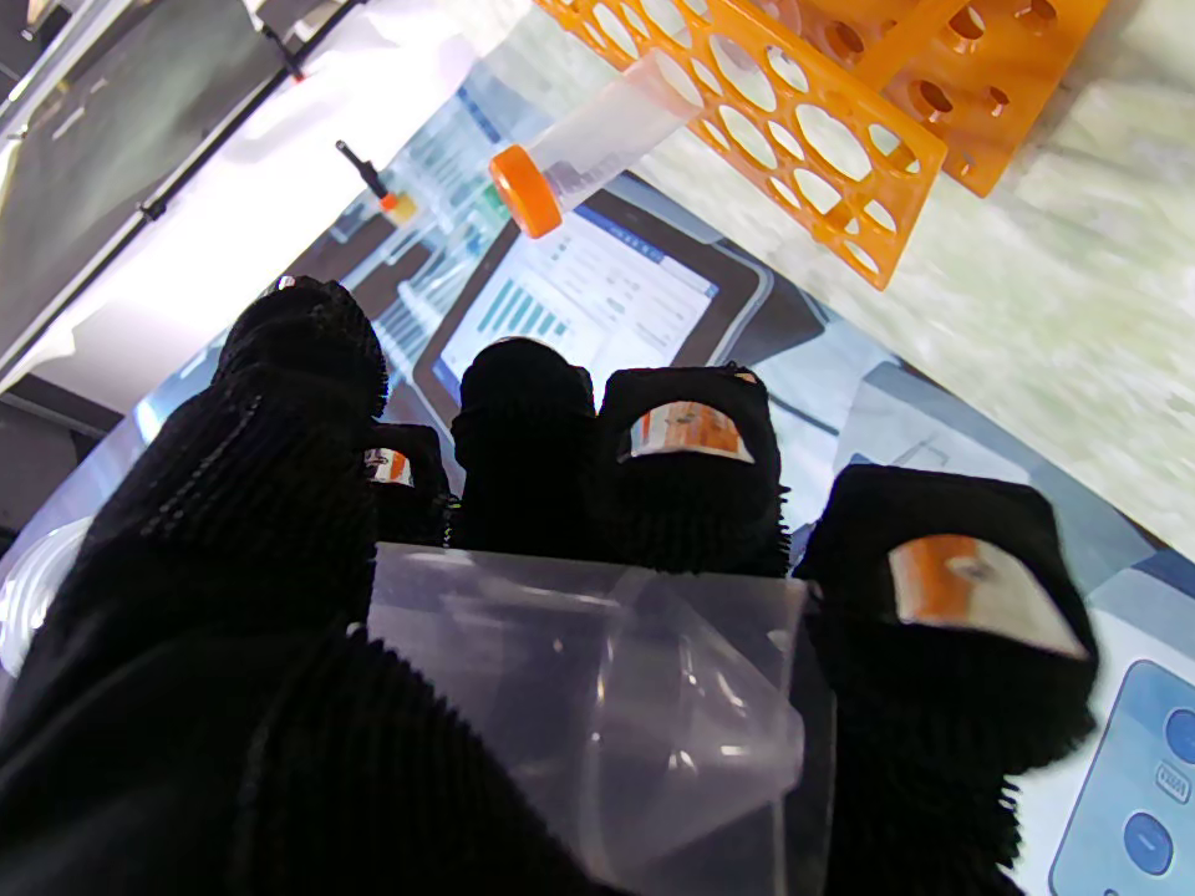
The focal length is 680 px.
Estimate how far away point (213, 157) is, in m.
1.30
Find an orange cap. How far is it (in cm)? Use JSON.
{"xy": [517, 176], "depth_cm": 24.6}
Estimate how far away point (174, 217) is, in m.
1.32
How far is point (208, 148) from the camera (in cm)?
131.5
